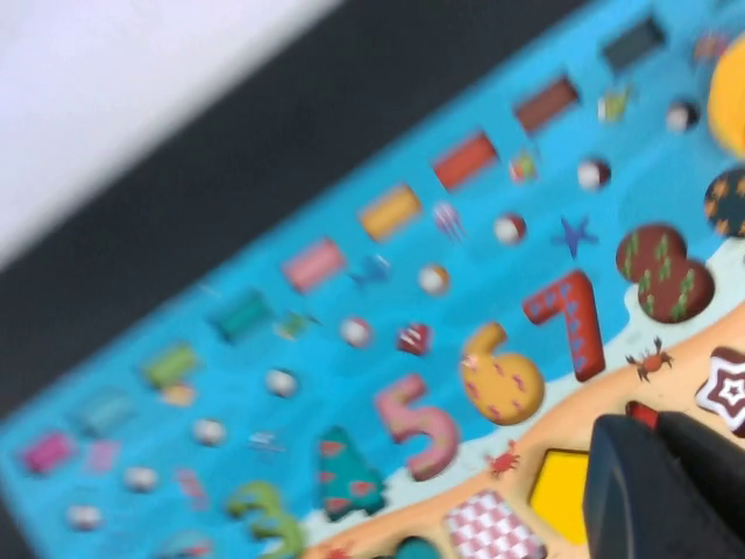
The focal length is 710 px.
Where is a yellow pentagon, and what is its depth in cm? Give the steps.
Location: (561, 488)
Edge pixels: (557, 531), (559, 450)
Span in the image = √((559 - 557)² + (531 - 450)²) = 81 px
Actual span ≈ 3.1 cm
Distance = focal length × actual span / span in the image = 710 × 3.1 / 81 = 27.2 cm
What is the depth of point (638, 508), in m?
0.085
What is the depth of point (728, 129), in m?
0.285
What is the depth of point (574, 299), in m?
0.289
